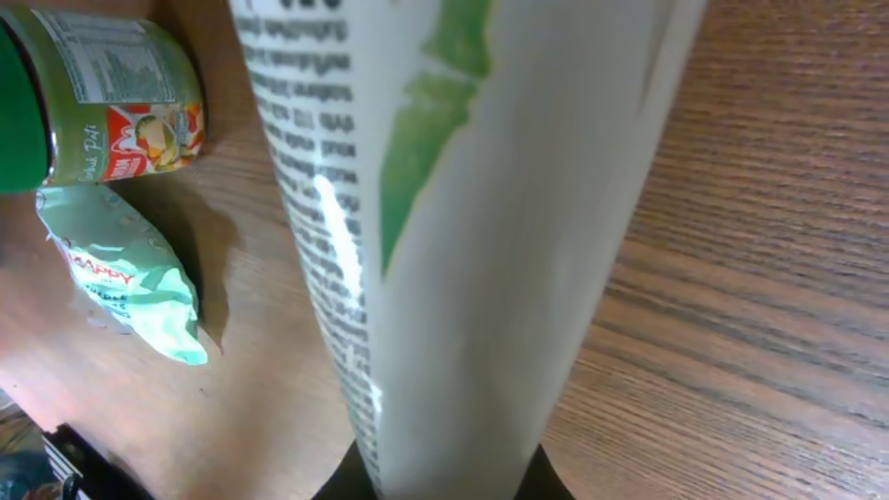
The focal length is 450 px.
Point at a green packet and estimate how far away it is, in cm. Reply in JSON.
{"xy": [125, 265], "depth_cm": 22.1}
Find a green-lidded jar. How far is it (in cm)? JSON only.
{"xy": [100, 89], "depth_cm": 16.6}
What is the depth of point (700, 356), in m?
0.12
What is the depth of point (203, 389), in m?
0.29
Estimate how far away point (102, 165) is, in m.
0.18
